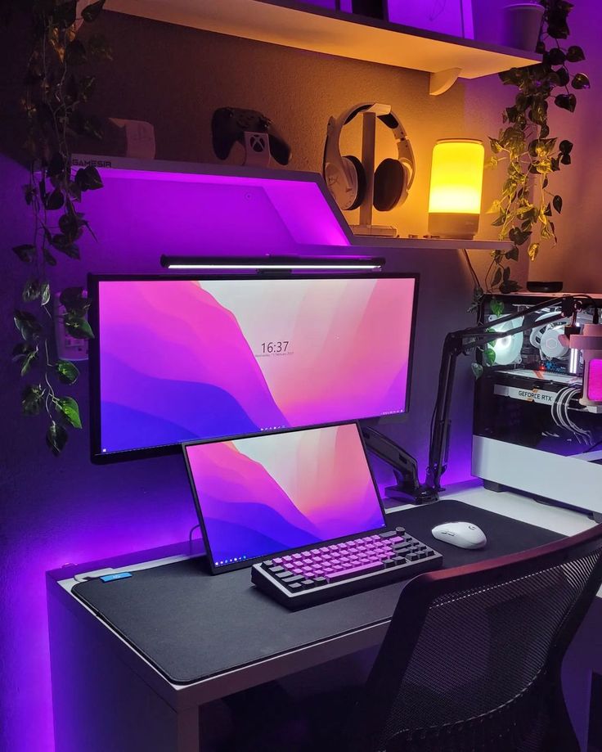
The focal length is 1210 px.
The camera sees the black desk mat at (253, 620) at a depth of 2.1 m.
The mechanical keyboard at (343, 568) sits 2.3 m from the camera.
The ultrawide monitor at (243, 355) sits 2.5 m from the camera.
The camera is separated from the point at (19, 159) by 2.2 m.
